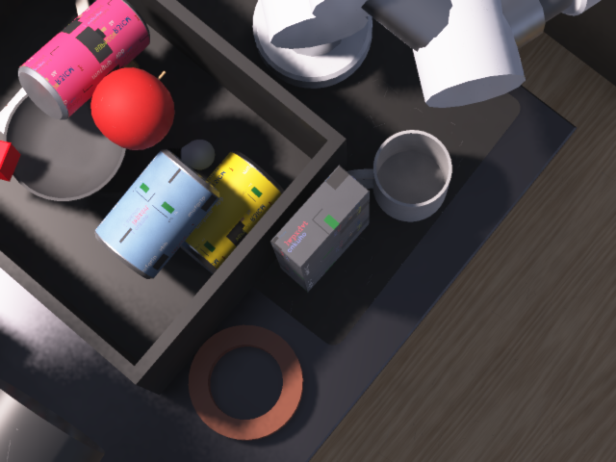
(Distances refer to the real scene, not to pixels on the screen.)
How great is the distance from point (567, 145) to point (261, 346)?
3.737ft

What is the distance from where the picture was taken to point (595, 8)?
2343 millimetres

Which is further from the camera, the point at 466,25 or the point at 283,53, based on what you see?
the point at 283,53

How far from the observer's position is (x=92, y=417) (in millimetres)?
1585

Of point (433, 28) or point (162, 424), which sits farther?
point (162, 424)

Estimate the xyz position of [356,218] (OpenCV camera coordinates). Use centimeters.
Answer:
(4.7, -1.2, 149.3)

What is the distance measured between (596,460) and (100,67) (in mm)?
1311

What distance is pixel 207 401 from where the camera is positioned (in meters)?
1.559

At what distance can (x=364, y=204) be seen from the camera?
146.2 cm

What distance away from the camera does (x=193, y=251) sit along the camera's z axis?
5.027 feet

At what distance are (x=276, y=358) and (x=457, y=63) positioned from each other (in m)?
0.366

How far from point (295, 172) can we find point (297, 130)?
0.322 feet

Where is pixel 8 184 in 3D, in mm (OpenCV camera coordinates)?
(-315, -49, 1624)

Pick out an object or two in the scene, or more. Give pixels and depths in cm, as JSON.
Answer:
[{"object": "can", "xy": [157, 215], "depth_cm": 147.4}]

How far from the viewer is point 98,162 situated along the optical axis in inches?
60.64

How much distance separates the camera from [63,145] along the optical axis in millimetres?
1546

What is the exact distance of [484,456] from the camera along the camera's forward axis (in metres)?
2.490

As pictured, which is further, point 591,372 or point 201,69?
point 591,372
